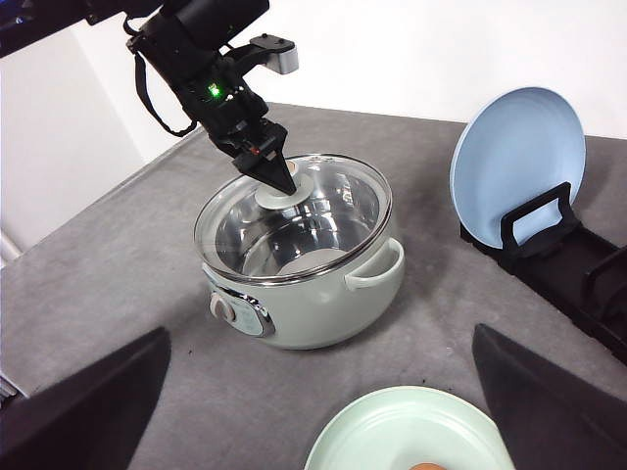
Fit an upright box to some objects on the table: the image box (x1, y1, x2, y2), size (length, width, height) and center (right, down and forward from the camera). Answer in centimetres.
- white electric cooking pot: [194, 154, 405, 349]; [23.0, 21.4, 16.6]; [-1.3, 2.0, 55.2] cm

